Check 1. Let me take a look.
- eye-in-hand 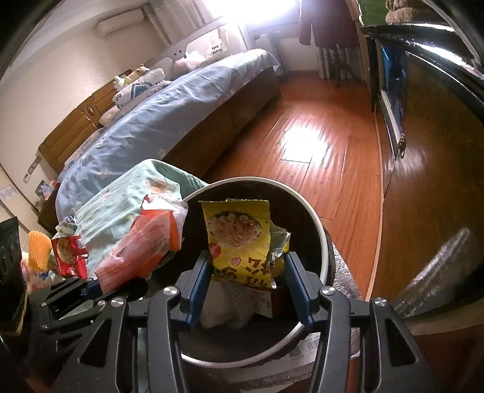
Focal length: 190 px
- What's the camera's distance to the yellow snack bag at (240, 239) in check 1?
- Roughly 11.3cm.
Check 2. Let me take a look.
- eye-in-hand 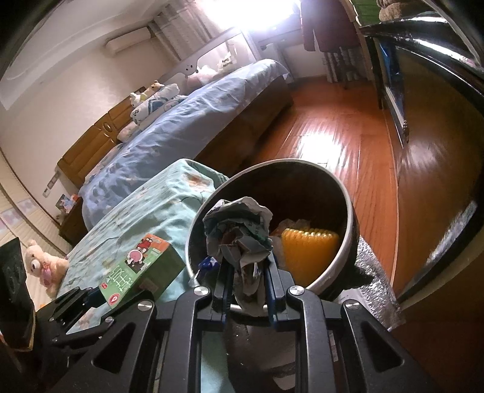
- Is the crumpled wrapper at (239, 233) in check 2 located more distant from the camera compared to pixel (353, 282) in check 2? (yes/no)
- no
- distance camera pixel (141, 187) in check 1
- 27.2cm or so.
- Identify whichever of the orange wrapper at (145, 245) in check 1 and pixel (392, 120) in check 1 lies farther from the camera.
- The more distant is pixel (392, 120) in check 1.
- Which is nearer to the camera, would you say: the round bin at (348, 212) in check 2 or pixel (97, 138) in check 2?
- Should be the round bin at (348, 212) in check 2.
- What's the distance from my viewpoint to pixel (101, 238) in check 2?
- It's about 36.4cm away.
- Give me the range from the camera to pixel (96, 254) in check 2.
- Approximately 32.5cm.
